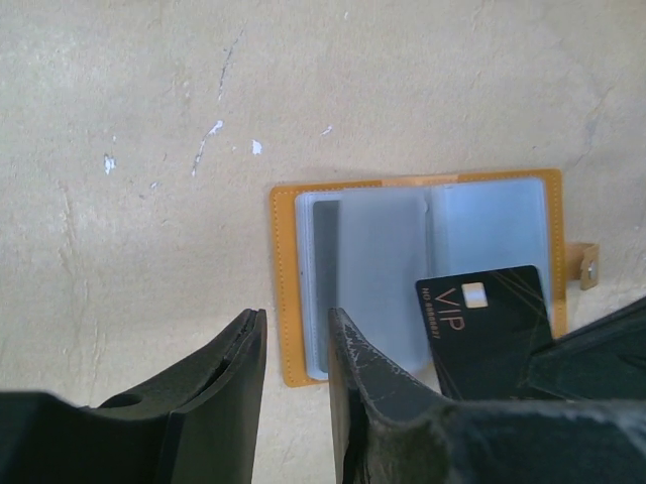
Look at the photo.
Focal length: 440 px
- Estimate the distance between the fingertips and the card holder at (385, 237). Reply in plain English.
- The fingertips are 8.5 cm from the card holder at (385, 237).
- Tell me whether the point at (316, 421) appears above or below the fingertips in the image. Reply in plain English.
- The point at (316, 421) appears below the fingertips in the image.
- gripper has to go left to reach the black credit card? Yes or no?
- no
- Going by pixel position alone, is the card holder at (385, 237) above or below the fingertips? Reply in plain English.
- The card holder at (385, 237) appears above the fingertips in the 2D image.
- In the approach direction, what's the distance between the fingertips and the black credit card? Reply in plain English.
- About 2.3 cm.
